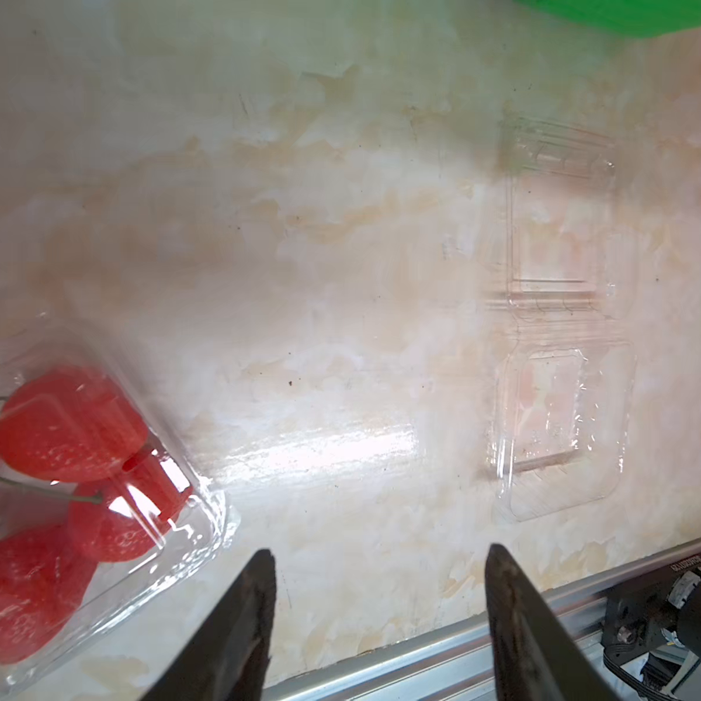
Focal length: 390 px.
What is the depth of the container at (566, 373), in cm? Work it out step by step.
Physical span ≈ 24.3 cm
Edge pixels: (560, 509), (573, 127)
Span in the image = √((573 - 560)² + (509 - 127)²) = 382 px
Distance from the camera = focal length · physical span / span in the image = 390 · 24.3 / 382 = 24.8 cm
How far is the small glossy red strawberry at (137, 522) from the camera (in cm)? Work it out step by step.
Physical span ≈ 3.1 cm
Edge pixels: (111, 477), (152, 548)
Span in the image = √((152 - 111)² + (548 - 477)²) = 82 px
Distance from the camera = focal length · physical span / span in the image = 390 · 3.1 / 82 = 14.7 cm
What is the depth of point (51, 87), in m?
0.142
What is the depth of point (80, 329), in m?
0.157
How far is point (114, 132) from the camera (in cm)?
15.1
